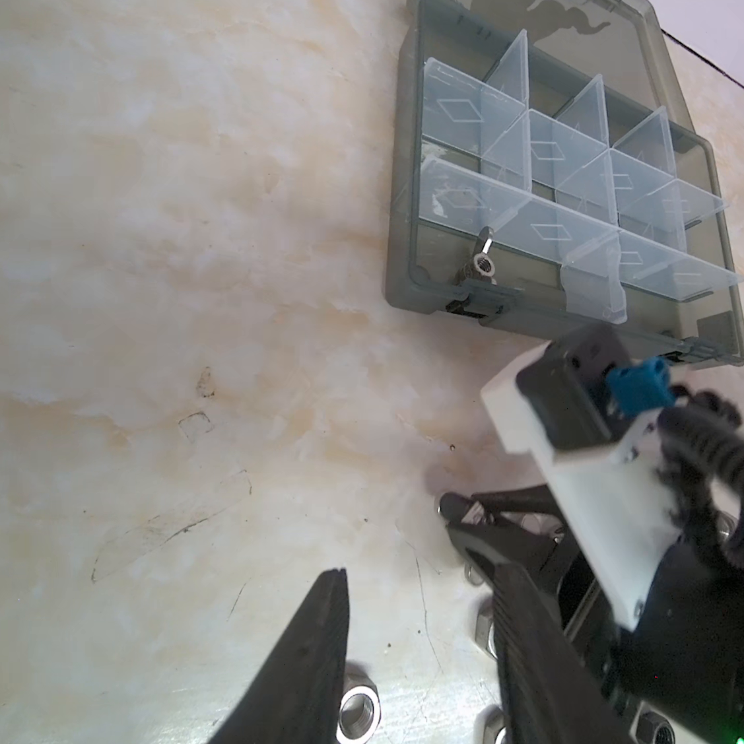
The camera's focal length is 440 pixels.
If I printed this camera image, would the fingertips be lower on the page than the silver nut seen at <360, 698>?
No.
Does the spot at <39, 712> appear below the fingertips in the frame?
Yes.
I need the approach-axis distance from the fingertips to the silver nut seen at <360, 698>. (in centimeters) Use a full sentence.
Only counting the approach direction, the silver nut seen at <360, 698> is forward of the fingertip plane by 5.7 centimeters.
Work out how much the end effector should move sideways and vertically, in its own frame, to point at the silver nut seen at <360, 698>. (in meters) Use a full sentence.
To center the silver nut seen at <360, 698> on the tool axis, the gripper moves 0.025 meters left and 0.150 meters down.
